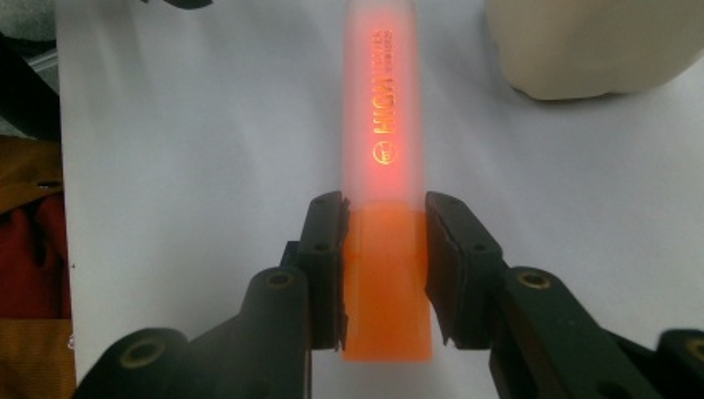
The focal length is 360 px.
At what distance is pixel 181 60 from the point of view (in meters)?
0.208

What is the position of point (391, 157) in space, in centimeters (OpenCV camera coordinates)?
(1.0, -1.0, 8.7)

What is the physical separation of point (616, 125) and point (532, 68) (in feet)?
0.178

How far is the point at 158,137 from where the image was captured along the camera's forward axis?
0.192 meters

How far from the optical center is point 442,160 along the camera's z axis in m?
0.171

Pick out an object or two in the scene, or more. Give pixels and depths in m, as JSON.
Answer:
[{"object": "orange highlighter", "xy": [382, 167], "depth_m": 0.087}]

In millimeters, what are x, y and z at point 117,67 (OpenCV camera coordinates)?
(-138, -78, 211)

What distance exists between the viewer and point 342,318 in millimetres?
78

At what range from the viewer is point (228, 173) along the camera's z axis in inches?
7.09

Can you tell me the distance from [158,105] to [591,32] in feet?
0.675

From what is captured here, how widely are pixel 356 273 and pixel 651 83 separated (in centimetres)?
16.8

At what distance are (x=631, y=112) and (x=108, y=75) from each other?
0.280m

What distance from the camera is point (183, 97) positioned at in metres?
0.199

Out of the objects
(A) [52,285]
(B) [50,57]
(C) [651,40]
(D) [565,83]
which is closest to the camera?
(C) [651,40]

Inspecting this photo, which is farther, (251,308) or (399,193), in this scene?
(399,193)

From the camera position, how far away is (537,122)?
17.3 cm

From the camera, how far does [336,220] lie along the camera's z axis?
8.3 cm

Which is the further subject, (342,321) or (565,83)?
(565,83)
